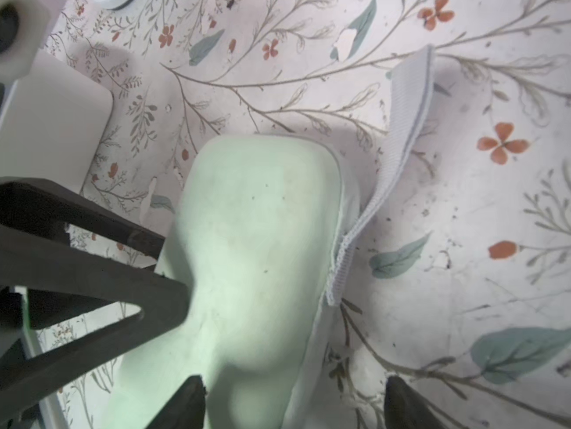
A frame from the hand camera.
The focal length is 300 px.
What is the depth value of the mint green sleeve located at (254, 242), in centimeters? around 10.7 cm
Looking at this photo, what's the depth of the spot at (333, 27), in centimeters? around 15.6 cm
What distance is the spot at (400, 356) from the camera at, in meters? around 0.108 m
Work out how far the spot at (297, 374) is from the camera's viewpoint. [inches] around 3.9 in
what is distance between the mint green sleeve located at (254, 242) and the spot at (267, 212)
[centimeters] around 1.1 cm
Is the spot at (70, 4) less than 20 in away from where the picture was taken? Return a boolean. true
